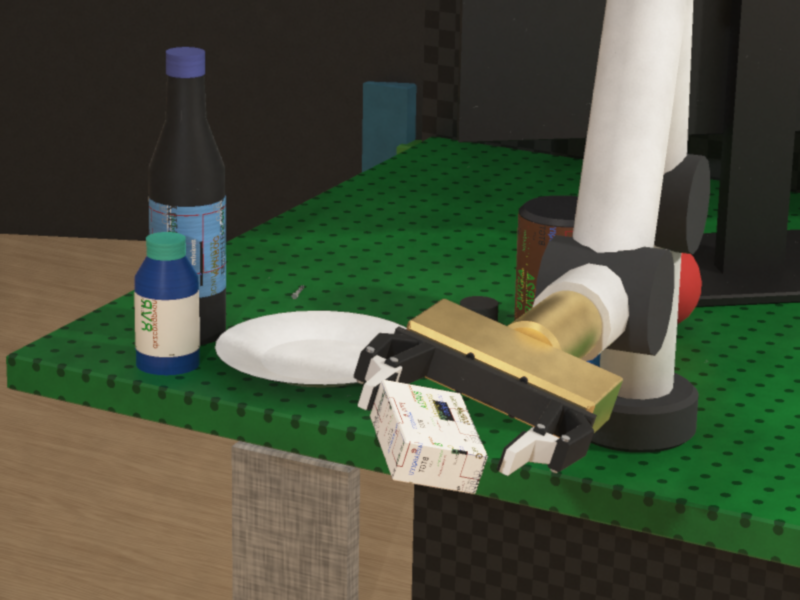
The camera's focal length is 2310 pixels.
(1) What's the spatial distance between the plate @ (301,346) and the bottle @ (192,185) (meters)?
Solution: 0.15
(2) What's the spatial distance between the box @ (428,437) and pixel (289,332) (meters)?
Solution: 0.65
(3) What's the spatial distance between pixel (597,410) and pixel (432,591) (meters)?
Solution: 1.32
